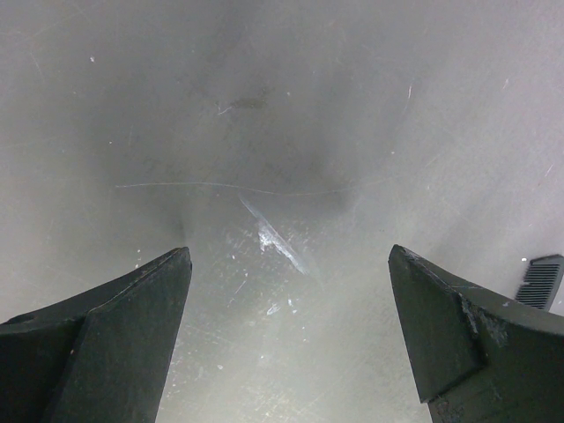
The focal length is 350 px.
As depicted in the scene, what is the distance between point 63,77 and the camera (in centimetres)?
12.1

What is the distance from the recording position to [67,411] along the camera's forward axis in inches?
2.83

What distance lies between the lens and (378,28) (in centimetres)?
14.3

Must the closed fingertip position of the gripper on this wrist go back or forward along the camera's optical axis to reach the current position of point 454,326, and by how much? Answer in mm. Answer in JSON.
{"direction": "back", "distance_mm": 59}

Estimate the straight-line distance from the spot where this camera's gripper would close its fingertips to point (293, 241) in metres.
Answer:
0.02

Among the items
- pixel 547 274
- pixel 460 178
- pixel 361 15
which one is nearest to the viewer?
pixel 361 15

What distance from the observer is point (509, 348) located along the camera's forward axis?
0.222 ft

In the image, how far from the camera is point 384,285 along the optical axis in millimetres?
198

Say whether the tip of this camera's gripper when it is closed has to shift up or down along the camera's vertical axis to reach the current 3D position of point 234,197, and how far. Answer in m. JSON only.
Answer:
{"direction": "up", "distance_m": 0.026}

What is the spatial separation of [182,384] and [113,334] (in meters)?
0.12

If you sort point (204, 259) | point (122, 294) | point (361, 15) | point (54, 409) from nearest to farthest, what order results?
point (54, 409) → point (122, 294) → point (361, 15) → point (204, 259)

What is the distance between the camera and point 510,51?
6.40 inches

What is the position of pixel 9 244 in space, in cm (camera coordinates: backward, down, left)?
(-13.7, 1.3, 11.2)

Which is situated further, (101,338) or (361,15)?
(361,15)

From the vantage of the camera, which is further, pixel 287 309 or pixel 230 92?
pixel 287 309

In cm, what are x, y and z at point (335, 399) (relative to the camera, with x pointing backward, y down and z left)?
(-22.5, 12.3, -3.2)

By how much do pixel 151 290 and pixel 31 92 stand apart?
0.273 feet

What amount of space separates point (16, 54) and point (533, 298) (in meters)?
0.31

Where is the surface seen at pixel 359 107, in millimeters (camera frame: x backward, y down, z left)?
(-154, -47, -32)

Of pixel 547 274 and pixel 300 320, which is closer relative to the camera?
pixel 300 320

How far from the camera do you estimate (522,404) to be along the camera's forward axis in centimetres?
6.7

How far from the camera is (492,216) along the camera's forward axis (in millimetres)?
200

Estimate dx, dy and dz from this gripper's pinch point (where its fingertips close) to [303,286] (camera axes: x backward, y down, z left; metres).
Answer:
(-0.034, 0.021, -0.008)

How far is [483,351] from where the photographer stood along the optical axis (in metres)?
0.08

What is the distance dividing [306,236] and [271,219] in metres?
0.02

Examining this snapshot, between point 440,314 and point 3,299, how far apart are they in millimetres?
171

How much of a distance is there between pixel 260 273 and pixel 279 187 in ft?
0.15
